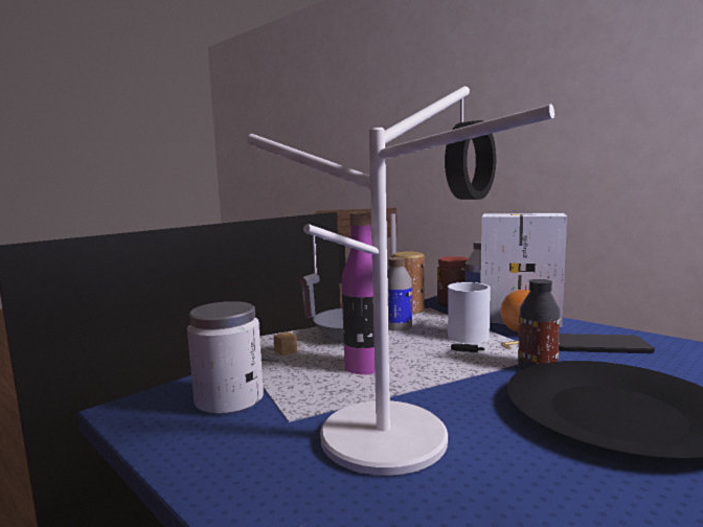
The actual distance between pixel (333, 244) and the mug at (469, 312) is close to 637 mm.
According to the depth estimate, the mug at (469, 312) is 806 mm from the camera.
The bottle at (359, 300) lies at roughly 678 mm from the camera.
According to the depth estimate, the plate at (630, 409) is 572 mm from the camera.
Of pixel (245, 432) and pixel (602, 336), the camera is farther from pixel (602, 336).
